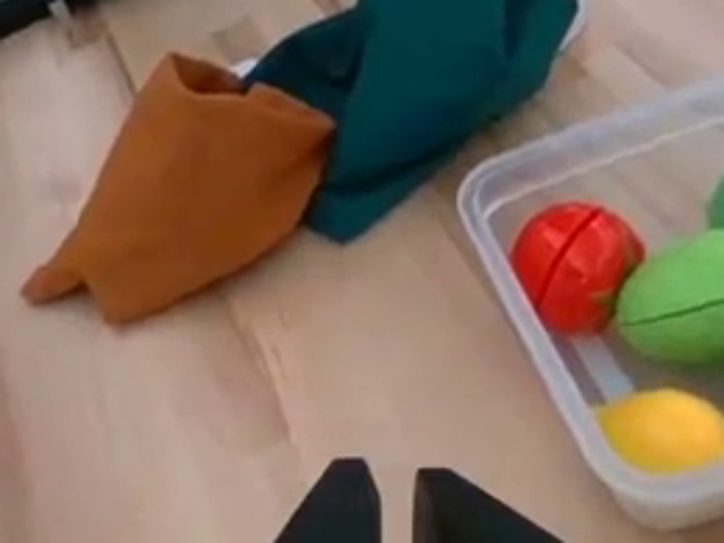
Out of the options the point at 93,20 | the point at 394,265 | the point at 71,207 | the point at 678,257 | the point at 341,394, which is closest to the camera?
the point at 678,257

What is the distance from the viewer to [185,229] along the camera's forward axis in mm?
454

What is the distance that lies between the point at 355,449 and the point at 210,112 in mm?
173

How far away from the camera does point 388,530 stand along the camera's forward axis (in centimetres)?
8.5

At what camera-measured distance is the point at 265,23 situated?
646 mm

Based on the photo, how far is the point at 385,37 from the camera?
0.475m

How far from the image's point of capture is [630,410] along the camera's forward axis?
333 millimetres

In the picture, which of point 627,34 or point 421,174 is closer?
point 421,174

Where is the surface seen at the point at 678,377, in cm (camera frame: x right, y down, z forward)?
(12.8, 4.4, 37.7)

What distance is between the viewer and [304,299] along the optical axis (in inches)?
18.05

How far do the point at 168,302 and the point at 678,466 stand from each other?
26.5 cm

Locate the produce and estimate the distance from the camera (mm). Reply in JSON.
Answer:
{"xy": [719, 299], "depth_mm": 348}

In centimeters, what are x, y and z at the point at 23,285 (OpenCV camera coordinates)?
(-19.8, 0.8, 51.9)

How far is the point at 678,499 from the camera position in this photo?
30.3 cm

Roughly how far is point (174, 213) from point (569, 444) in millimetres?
219

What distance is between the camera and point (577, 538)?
0.344 m

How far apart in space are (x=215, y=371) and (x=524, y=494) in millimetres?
163

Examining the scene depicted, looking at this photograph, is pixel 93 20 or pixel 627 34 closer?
pixel 627 34
